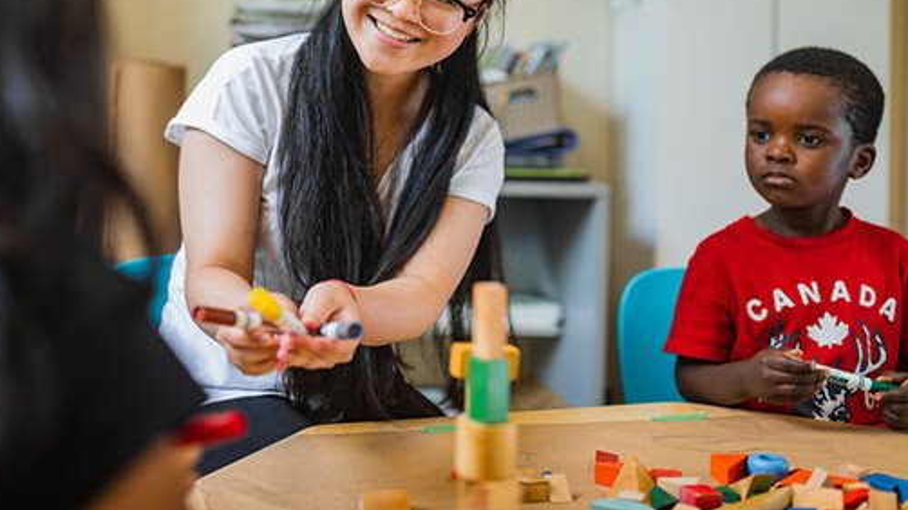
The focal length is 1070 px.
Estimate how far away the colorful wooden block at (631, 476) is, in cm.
90.0
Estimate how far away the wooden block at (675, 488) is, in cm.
91.4
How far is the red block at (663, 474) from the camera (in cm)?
94.8
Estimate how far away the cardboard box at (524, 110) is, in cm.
246.5
